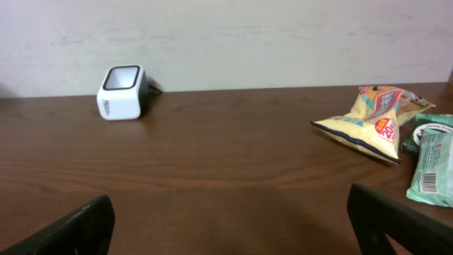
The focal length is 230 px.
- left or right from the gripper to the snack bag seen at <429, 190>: right
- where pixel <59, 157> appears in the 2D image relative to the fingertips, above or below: above
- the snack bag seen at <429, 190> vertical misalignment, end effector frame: 114 millimeters down
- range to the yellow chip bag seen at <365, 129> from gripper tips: 323 millimeters
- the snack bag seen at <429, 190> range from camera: 276 millimeters
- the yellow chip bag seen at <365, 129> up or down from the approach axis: down
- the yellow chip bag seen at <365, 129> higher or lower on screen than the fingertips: higher
